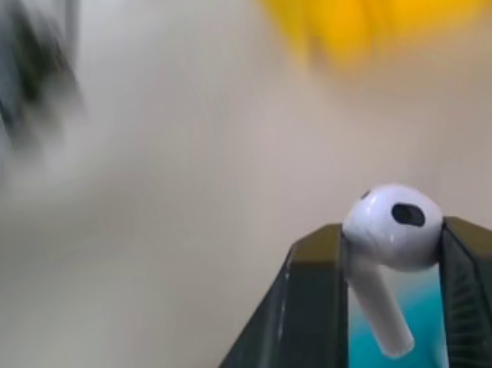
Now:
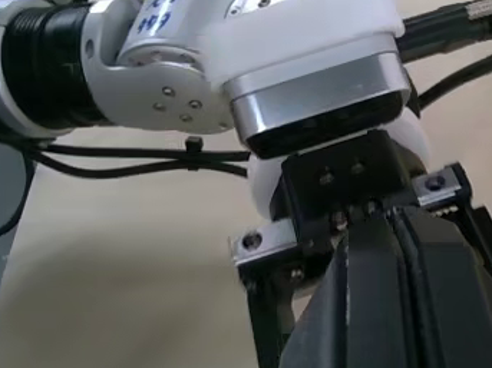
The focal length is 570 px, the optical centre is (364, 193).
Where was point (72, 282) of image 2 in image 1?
out of view
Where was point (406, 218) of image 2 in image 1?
on the gripper
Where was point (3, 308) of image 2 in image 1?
out of view
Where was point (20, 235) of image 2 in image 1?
out of view
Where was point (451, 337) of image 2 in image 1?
on the gripper
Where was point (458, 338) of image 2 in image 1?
on the gripper
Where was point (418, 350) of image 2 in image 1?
on the gripper
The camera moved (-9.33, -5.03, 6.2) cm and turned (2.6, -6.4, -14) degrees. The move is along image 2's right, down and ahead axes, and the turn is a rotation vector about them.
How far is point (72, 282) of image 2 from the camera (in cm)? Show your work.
In image 1: out of view, so can't triangulate
Depth by eye ≈ 29.1 cm
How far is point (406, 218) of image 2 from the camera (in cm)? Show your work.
In image 1: it moves with the camera, so can't triangulate
Depth by eye ≈ 8.7 cm
